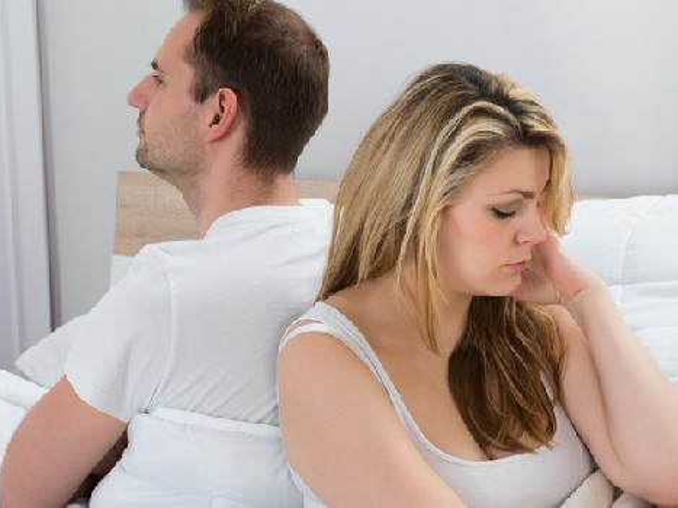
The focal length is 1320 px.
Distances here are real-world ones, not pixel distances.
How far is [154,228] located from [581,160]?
2.83 ft

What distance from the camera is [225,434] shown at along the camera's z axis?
143 centimetres

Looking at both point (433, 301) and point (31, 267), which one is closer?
point (433, 301)

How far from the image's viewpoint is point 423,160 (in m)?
1.29

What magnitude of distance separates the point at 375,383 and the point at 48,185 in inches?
71.8

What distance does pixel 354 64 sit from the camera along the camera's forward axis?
8.07 ft

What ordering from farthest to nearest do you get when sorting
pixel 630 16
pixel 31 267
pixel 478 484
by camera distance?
pixel 31 267
pixel 630 16
pixel 478 484

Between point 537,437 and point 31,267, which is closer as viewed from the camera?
point 537,437

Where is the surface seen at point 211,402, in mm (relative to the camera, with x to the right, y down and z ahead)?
(-138, 161, 1426)

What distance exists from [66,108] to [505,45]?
3.45 ft

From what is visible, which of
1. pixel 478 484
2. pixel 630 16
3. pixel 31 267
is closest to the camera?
pixel 478 484

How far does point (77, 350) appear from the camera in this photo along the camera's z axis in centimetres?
142

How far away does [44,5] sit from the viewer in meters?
2.85

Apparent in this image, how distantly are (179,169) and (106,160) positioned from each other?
1.30m

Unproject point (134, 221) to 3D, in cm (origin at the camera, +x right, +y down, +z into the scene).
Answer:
(-41, -7, 265)

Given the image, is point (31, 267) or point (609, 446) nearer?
point (609, 446)

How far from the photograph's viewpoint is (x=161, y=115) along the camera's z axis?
162 centimetres

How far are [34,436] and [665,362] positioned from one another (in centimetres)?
79

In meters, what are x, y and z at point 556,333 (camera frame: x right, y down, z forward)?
(0.24, 0.09, 1.46)

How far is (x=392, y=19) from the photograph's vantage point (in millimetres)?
2412

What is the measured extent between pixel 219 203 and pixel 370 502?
480 millimetres

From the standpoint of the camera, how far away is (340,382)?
127cm

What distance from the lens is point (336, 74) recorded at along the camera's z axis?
8.16 feet
